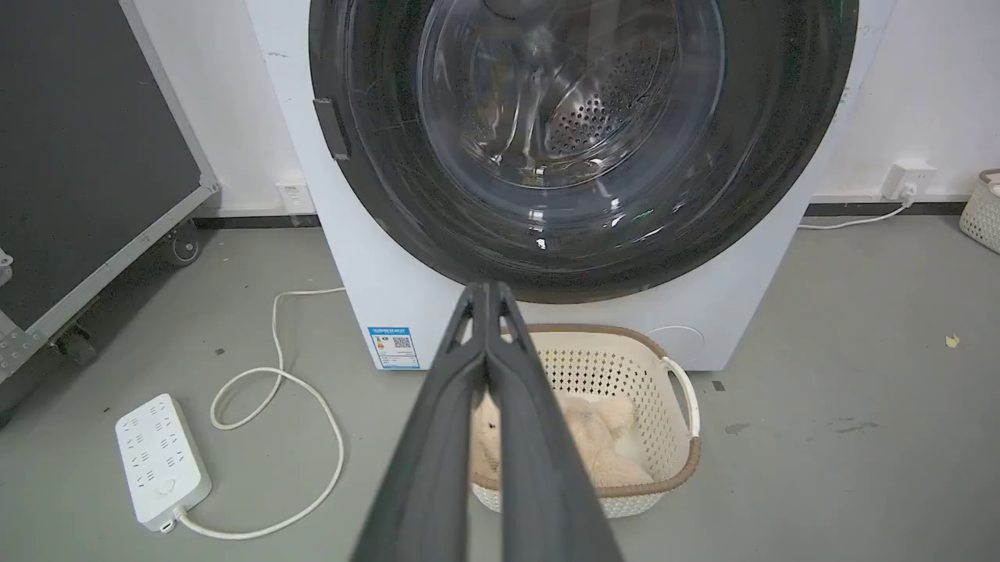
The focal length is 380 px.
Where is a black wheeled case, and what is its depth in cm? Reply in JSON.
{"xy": [77, 156], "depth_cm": 72.3}
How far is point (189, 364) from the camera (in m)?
0.775
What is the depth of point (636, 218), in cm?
44.0
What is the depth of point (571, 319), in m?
0.576
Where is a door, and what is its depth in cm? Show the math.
Location: (781, 156)
Edges: (330, 152), (815, 152)
Size in pixels = 815 − 330 = 485 px
Physical size ≈ 47.4 cm
Depth = focal length × physical size / size in pixels = 380 × 47.4 / 485 = 37.1 cm
